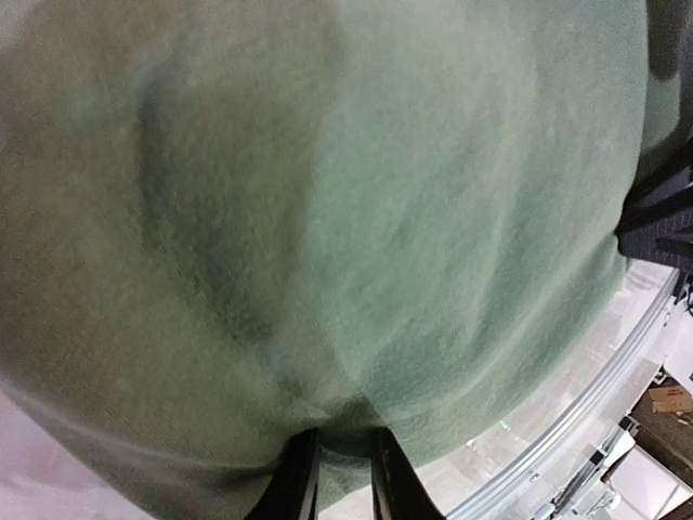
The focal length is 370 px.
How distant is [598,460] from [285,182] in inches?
34.72

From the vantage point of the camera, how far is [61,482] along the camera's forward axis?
2.59 inches

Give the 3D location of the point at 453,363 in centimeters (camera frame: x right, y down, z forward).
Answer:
(3.1, 3.1, 9.8)

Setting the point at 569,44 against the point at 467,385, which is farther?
the point at 467,385

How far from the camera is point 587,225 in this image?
0.353 feet

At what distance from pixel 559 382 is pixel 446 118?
7.53 inches

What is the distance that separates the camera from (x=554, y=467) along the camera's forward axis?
326 millimetres

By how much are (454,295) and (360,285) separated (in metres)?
0.027

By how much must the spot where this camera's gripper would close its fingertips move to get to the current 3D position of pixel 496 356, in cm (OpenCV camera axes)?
(5.0, -1.9, 1.9)

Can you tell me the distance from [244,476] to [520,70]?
125 mm

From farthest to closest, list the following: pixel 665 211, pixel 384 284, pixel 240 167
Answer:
1. pixel 665 211
2. pixel 384 284
3. pixel 240 167

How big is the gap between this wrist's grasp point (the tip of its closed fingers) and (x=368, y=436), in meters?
0.007

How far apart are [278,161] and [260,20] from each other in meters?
0.024

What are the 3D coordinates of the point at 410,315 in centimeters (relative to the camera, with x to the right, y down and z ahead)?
(1.6, 1.4, 8.5)

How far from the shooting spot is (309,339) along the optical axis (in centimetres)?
7.5

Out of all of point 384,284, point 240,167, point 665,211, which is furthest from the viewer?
point 665,211

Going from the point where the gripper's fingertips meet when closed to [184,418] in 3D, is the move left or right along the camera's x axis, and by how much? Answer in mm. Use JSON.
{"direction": "left", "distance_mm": 35}

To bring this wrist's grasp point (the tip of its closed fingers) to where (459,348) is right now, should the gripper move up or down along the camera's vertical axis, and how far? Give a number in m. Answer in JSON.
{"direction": "up", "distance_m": 0.027}

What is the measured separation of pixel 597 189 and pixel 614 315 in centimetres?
14.6

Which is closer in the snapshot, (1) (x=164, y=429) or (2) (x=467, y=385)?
(1) (x=164, y=429)

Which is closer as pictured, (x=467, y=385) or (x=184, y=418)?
(x=184, y=418)

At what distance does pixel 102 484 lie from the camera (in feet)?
0.235

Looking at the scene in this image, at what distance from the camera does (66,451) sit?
0.064 meters

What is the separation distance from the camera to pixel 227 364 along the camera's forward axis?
0.227ft

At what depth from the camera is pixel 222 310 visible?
6.5 cm

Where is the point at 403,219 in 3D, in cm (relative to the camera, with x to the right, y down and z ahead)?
(1.2, -0.7, 7.5)

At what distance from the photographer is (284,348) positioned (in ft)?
0.241
